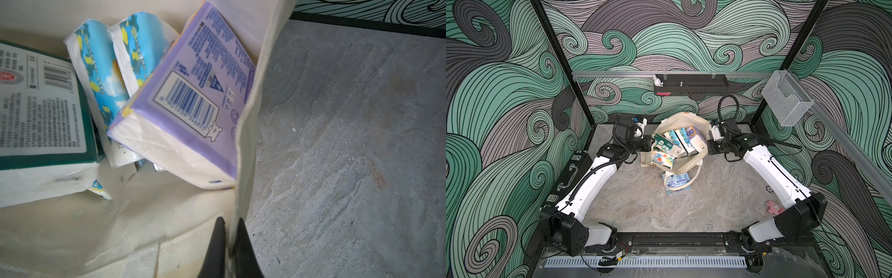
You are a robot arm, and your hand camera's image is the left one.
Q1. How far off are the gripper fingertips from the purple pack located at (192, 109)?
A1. around 2.9 inches

